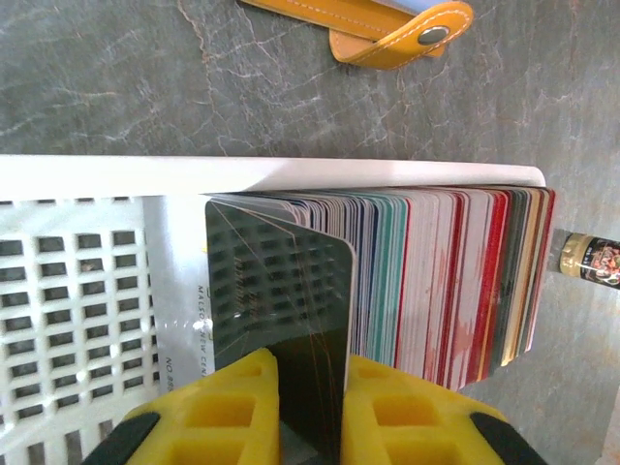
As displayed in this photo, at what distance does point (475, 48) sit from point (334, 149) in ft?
0.340

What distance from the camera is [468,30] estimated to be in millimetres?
190

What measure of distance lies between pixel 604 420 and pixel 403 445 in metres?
0.664

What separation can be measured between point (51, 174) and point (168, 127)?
5.3 cm

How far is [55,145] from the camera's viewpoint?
10.5 centimetres

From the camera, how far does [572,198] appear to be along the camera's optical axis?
30.5 centimetres

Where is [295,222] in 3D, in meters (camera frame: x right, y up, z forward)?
(-0.004, 0.002, 0.094)

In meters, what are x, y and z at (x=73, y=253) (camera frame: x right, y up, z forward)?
(-0.071, -0.007, 0.111)

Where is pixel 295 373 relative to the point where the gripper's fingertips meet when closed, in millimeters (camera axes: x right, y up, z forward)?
(-4, 4, -11)

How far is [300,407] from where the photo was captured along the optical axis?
8.2cm

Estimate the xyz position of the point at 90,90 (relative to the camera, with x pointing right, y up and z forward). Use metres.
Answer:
(-0.064, 0.040, 0.107)

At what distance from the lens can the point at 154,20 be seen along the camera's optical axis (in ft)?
0.367

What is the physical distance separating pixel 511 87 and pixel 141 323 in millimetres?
231

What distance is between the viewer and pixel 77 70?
10.4 centimetres

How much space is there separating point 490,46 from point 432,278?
0.147 m

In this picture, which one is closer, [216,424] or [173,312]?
[216,424]

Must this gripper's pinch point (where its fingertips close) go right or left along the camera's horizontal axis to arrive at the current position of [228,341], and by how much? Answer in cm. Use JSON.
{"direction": "left", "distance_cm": 2.4}

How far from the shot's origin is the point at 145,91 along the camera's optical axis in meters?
0.115

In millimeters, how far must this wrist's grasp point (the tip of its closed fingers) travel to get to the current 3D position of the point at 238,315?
24

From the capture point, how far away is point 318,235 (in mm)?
72

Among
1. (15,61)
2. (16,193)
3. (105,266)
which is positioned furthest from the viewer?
(105,266)

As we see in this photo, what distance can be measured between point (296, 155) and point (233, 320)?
75 mm

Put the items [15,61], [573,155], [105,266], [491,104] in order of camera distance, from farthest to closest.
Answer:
[573,155] > [491,104] > [105,266] > [15,61]

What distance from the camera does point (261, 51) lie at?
133 mm

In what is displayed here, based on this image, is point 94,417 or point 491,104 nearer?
point 94,417

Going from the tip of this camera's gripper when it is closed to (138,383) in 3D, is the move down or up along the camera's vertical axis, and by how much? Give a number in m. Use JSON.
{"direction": "down", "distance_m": 0.019}

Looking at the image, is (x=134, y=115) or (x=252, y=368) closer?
(x=252, y=368)
